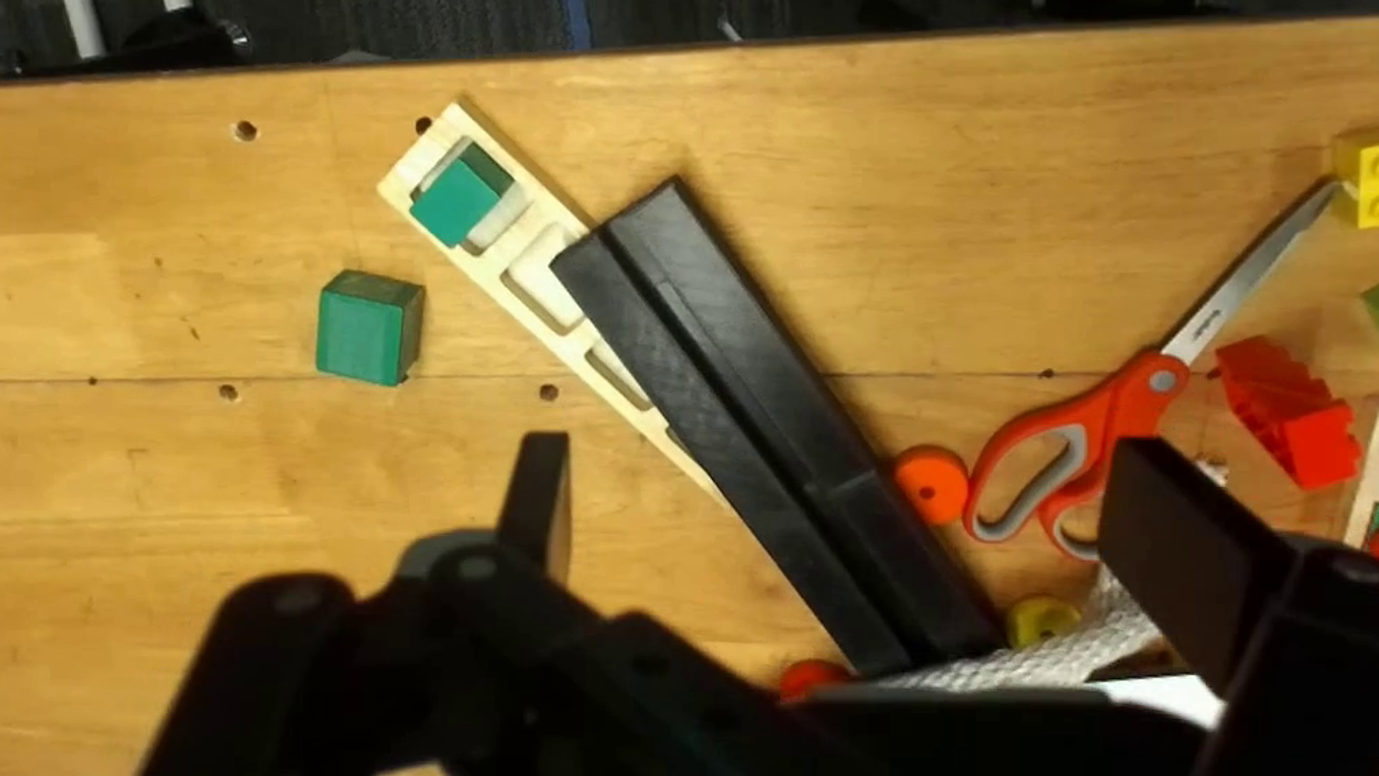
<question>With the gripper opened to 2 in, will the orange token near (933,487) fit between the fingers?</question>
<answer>yes</answer>
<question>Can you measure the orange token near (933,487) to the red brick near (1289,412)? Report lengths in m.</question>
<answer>around 0.141 m</answer>
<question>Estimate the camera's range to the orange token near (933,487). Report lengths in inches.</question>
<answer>around 17.6 in</answer>
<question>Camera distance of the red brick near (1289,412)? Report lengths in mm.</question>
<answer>around 367 mm</answer>
